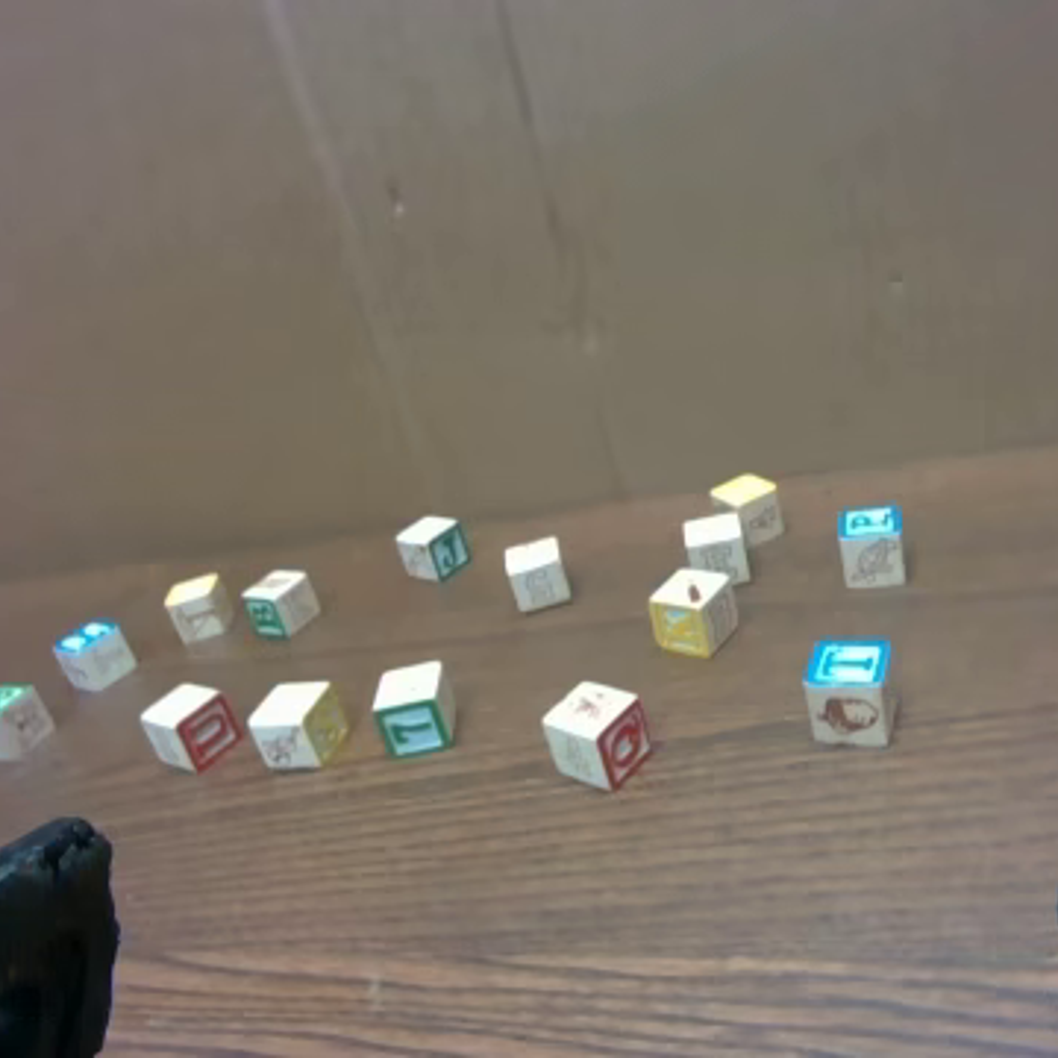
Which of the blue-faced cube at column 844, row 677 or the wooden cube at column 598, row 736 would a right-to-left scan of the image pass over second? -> the wooden cube
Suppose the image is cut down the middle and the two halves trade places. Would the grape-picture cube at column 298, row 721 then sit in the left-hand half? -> no
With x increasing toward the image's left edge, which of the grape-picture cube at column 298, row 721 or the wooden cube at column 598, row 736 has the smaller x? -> the wooden cube
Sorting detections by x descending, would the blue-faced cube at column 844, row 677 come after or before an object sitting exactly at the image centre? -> before
